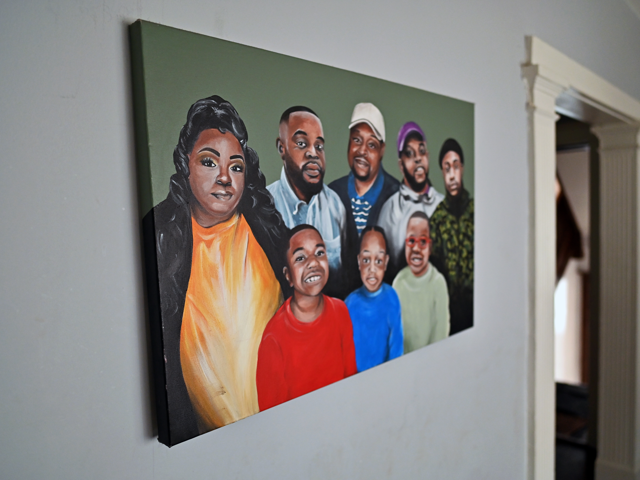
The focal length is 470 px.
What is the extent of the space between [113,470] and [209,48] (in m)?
0.66

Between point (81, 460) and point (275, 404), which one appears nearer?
point (81, 460)

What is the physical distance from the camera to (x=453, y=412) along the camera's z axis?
4.44 ft

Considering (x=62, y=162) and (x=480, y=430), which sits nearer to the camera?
(x=62, y=162)

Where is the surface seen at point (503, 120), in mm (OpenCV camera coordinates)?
(604, -394, 1519)

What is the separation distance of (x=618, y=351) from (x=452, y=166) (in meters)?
2.04

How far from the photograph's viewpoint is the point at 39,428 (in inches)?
24.5

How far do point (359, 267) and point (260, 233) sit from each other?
0.94 feet

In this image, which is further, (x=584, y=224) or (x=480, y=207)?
(x=584, y=224)

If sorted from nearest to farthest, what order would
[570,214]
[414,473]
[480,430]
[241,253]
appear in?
[241,253] → [414,473] → [480,430] → [570,214]

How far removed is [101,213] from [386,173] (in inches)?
24.9

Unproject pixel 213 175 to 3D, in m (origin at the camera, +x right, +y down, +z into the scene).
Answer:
(-0.17, -0.10, 0.75)

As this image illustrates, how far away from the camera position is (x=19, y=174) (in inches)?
23.8

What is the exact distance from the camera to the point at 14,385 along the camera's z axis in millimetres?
603

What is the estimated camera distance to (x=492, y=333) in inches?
58.8

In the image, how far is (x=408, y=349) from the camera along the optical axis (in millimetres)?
1150

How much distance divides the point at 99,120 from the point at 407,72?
0.77m

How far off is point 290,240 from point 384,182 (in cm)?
32

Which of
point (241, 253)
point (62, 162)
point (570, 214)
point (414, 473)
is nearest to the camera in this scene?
point (62, 162)

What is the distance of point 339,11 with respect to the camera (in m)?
0.98

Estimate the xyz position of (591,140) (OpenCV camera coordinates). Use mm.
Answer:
(1776, -648, 3004)

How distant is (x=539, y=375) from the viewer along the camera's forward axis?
1689 mm

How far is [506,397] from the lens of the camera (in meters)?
1.57
